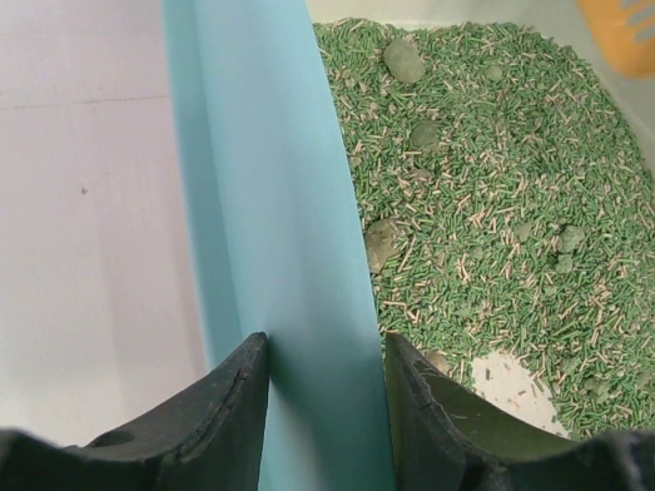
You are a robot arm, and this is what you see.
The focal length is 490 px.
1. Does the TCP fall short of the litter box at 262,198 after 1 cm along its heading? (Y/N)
Y.
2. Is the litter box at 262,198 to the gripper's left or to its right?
left
